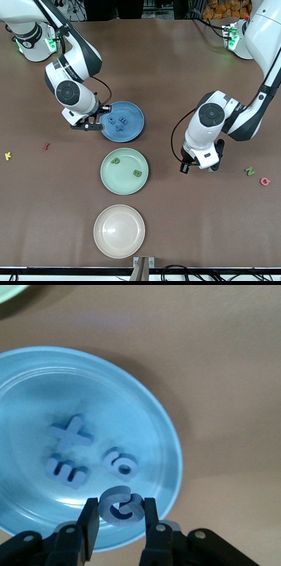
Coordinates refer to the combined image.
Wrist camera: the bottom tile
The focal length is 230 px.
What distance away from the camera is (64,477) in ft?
0.686

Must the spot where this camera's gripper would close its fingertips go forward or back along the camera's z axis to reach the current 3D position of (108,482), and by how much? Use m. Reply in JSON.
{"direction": "forward", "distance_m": 0.057}

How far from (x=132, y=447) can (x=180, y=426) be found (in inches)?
1.85

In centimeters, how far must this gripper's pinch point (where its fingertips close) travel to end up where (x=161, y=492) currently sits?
5.2

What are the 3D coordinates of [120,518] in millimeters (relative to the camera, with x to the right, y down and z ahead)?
(-13, 60, 146)

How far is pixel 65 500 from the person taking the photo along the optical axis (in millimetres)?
232

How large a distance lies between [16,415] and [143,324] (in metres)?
0.132

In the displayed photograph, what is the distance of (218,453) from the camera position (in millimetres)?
211

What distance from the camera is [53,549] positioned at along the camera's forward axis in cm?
9.4

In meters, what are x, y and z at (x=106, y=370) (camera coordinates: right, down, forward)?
(-0.025, -0.039, 0.163)

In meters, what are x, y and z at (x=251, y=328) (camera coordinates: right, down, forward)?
(0.082, -0.072, 0.168)

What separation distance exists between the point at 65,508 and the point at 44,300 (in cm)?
19.3

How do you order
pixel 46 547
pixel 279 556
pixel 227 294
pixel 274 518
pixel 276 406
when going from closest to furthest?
1. pixel 46 547
2. pixel 227 294
3. pixel 276 406
4. pixel 274 518
5. pixel 279 556

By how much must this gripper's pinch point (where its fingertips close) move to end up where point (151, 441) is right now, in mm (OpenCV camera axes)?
(23, -46, 31)

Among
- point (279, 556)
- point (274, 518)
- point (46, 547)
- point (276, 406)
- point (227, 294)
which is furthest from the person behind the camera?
point (279, 556)

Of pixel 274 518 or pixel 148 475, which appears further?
pixel 274 518

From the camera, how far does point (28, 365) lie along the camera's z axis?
16.9 centimetres

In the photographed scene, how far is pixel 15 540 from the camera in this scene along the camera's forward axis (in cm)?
10.4

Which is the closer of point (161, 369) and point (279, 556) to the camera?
point (161, 369)

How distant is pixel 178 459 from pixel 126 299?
0.125 metres

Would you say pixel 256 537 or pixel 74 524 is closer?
pixel 74 524

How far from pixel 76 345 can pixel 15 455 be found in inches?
4.71

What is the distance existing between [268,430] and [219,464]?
5.1cm

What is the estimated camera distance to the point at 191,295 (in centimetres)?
16.1

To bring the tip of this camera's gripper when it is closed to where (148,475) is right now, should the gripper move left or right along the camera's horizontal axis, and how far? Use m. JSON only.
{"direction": "right", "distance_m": 0.022}

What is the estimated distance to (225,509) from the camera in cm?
23.6

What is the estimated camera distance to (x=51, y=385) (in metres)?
0.182
